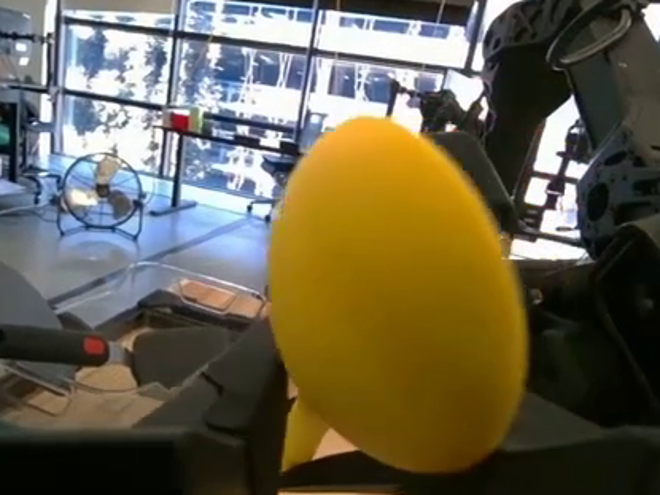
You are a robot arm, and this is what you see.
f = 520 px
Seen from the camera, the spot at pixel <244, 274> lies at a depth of 135 inches.
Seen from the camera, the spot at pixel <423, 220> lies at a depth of 2 inches.
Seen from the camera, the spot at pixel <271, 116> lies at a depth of 179 inches.
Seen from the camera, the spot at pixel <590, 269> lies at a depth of 6 inches.
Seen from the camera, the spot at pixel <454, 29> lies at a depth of 164 inches.
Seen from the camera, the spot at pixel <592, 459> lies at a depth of 2 inches.
